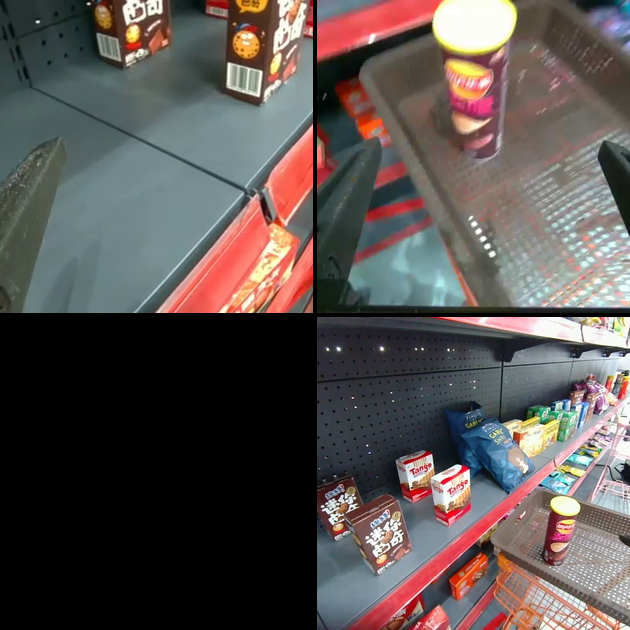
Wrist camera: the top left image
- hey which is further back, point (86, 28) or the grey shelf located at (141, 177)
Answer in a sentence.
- Looking at point (86, 28) and the grey shelf located at (141, 177), the one further back is point (86, 28).
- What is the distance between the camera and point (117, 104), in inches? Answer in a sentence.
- The estimated depth of point (117, 104) from the camera is 14.5 in.
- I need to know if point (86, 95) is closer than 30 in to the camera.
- yes
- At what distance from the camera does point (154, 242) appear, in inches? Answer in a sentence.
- Point (154, 242) appears at a camera distance of 9.2 in.
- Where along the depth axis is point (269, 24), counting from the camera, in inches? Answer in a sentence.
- The camera sees point (269, 24) at a depth of 11.8 in.
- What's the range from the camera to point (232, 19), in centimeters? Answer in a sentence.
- The camera sees point (232, 19) at a depth of 32.2 cm.
